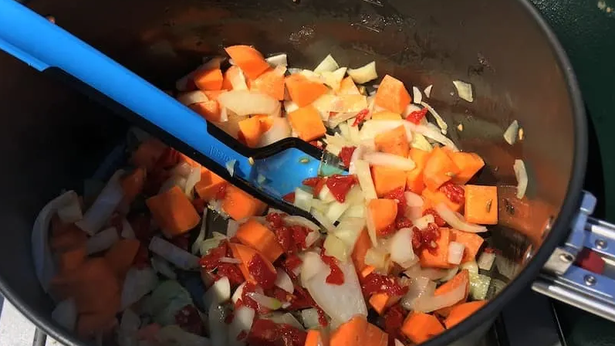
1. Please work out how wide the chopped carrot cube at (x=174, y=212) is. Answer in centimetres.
~1.7 cm.
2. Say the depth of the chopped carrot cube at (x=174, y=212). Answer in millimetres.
~368 mm.
